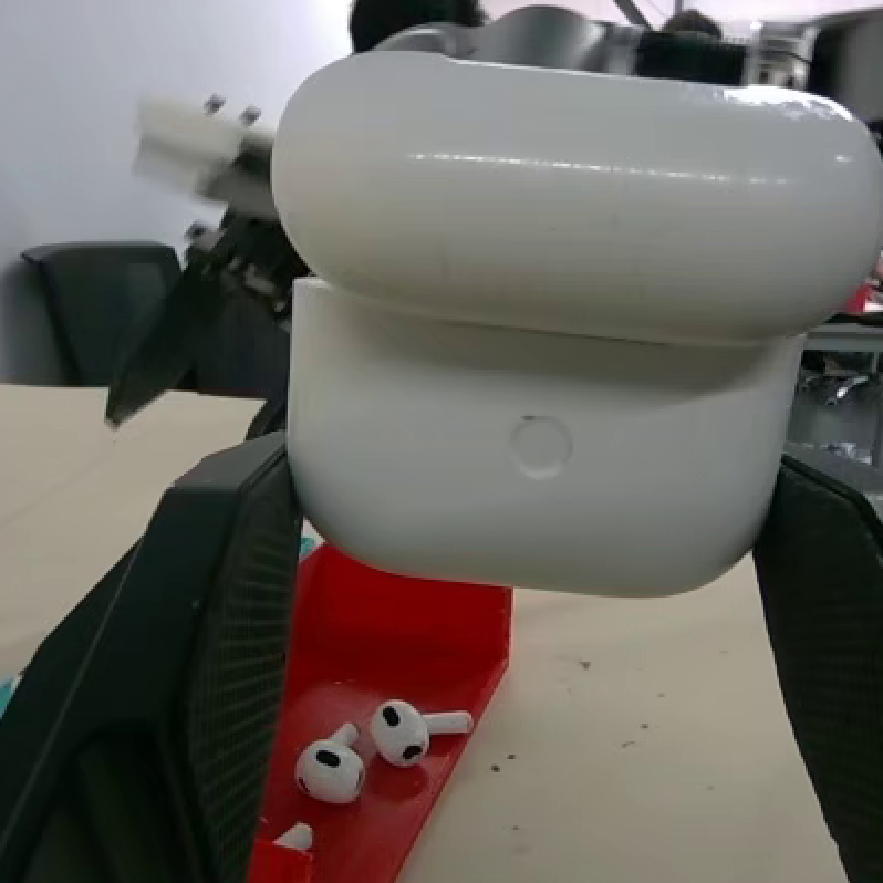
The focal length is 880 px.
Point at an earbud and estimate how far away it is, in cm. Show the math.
Location: (326, 769)
Edges: (296, 772), (362, 761)
Size in pixels = sqrt((362 - 296)**2 + (772 - 761)**2) = 67 px
Actual size ~ 1.8 cm
Distance from the camera = focal length * actual size / size in pixels = 880 * 1.8 / 67 = 23.6 cm
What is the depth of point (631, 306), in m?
0.075
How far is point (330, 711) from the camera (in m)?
0.275
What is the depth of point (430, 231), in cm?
7.3
